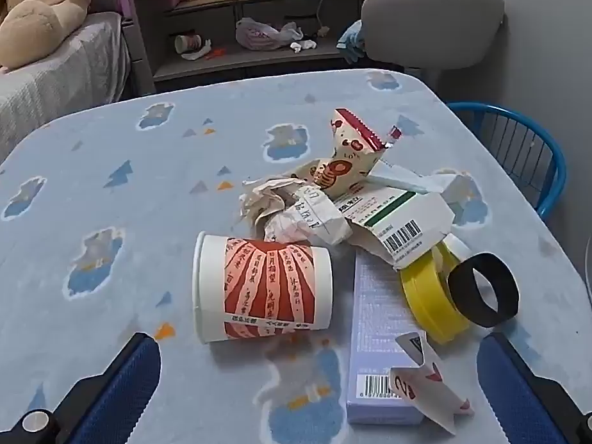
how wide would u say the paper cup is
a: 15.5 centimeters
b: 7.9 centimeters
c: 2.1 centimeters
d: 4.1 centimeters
b
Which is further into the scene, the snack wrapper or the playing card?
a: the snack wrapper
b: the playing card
a
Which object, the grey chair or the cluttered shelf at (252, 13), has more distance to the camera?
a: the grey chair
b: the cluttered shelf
b
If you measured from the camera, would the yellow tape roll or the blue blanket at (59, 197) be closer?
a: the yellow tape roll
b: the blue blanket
a
